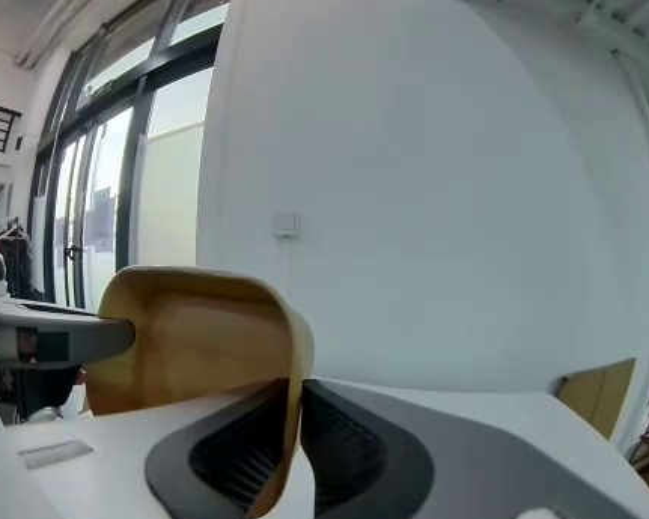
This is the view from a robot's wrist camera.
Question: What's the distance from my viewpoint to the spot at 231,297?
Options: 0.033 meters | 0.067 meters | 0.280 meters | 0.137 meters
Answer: 0.137 meters

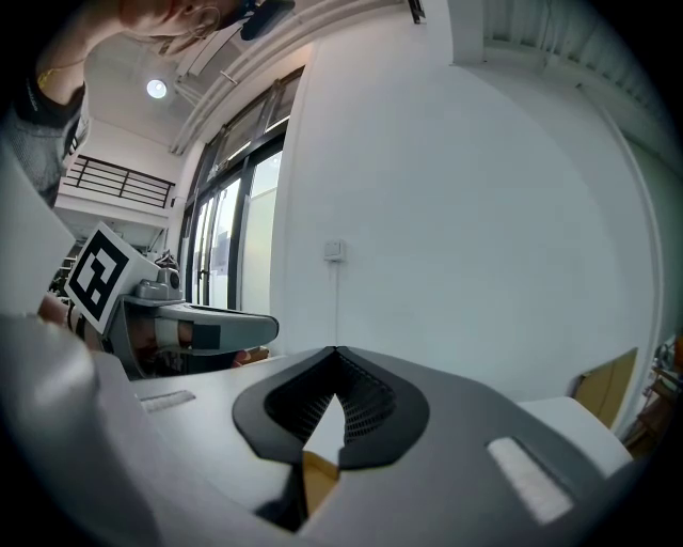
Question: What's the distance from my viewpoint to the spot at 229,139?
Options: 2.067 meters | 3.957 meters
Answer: 2.067 meters

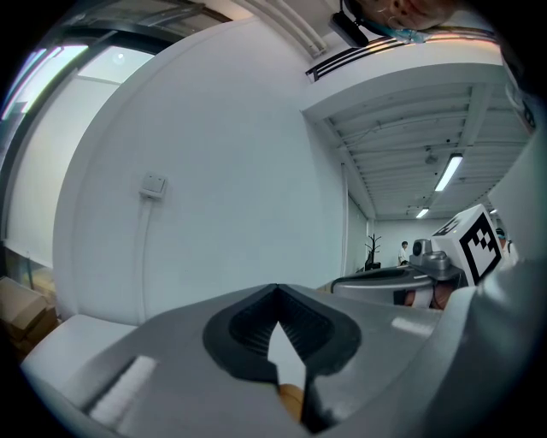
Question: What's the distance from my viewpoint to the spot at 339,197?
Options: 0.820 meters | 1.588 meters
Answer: 1.588 meters

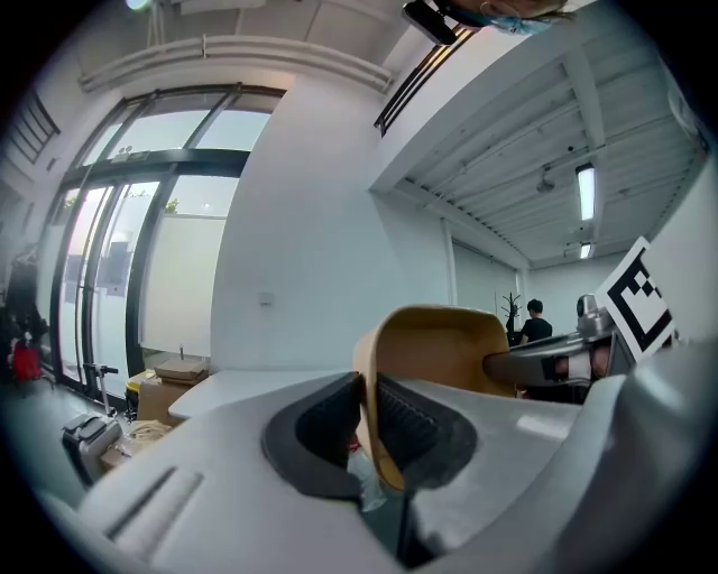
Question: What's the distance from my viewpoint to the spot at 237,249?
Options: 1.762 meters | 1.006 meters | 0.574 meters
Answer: 1.006 meters

